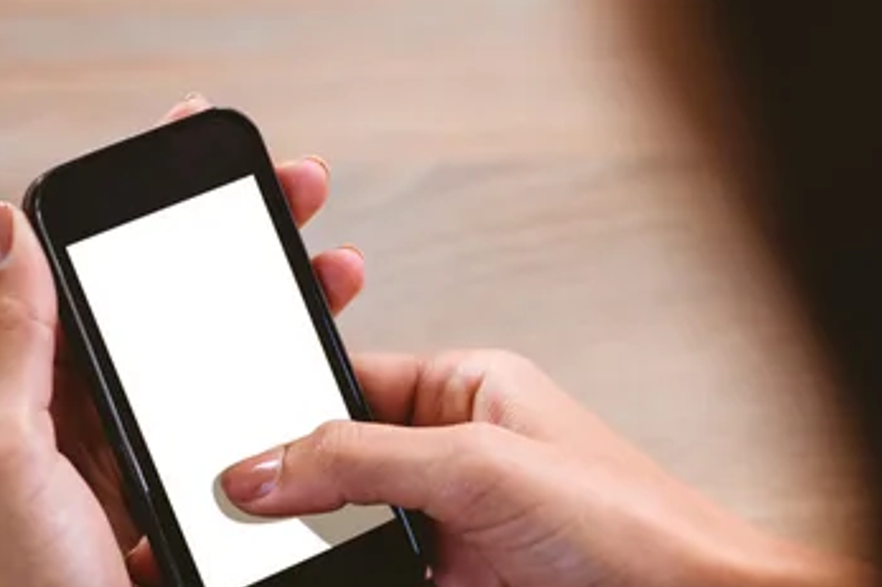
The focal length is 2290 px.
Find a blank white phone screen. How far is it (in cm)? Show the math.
Location: (217, 372)
Endpoints: (171, 209), (273, 570)
Size in pixels = √((273 - 171)² + (570 - 209)²) = 375 px
Physical size ≈ 8.5 cm
Depth = focal length × physical size / size in pixels = 2290 × 8.5 / 375 = 51.9 cm
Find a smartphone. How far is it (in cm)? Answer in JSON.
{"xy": [217, 379], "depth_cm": 51.8}
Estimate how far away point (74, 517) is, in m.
0.499
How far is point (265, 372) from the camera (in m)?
0.523
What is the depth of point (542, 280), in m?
0.576
